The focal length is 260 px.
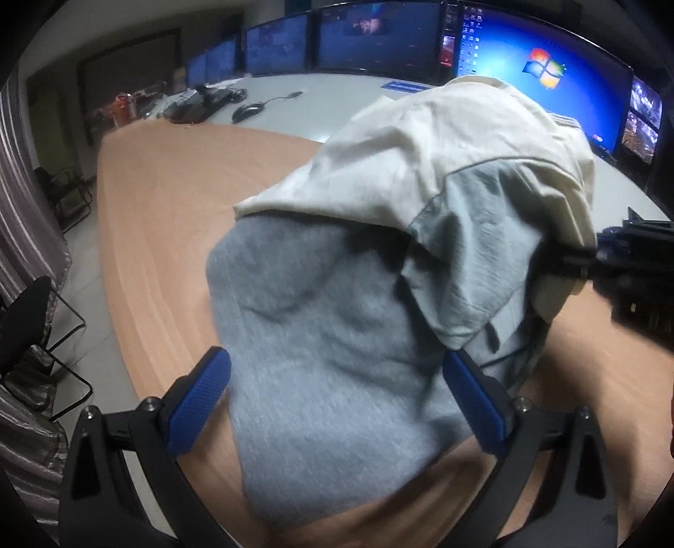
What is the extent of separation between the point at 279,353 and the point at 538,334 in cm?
15.7

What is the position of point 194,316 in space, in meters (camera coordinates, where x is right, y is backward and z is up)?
(-0.105, -0.167, -0.031)

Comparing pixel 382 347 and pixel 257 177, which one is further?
pixel 257 177

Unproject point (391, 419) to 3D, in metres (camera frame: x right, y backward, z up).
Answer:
(0.027, -0.114, -0.073)

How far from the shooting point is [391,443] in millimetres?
103

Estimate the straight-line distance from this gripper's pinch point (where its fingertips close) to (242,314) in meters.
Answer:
0.061

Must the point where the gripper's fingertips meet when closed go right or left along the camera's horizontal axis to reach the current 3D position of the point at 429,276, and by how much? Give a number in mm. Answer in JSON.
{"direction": "right", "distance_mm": 40}

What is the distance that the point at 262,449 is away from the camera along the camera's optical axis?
10.5 cm

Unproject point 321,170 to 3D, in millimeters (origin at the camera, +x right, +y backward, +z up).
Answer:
(-9, -141, 60)

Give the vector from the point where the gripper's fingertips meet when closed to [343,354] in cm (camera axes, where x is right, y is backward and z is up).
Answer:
(0.3, -0.3, -0.8)

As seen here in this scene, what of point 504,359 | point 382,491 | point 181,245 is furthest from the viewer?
point 181,245

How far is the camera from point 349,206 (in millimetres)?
117

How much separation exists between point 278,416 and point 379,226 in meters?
0.110

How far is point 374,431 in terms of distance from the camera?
0.361ft

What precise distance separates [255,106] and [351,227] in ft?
2.336

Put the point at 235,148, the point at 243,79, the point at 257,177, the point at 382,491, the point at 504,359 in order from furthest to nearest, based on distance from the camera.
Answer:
1. the point at 243,79
2. the point at 235,148
3. the point at 257,177
4. the point at 504,359
5. the point at 382,491

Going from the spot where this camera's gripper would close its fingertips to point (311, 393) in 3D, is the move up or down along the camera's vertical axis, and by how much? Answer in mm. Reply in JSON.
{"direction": "down", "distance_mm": 28}

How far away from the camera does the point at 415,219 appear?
0.104 m

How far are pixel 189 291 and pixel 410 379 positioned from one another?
0.173 meters

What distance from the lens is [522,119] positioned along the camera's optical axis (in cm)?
9.1

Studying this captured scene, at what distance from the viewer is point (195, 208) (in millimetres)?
275

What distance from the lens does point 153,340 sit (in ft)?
0.495

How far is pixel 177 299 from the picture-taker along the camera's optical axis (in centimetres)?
17.7

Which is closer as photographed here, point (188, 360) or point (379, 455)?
point (379, 455)

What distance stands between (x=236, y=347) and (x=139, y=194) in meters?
0.376

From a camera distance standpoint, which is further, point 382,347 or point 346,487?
point 382,347

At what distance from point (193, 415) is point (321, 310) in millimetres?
85
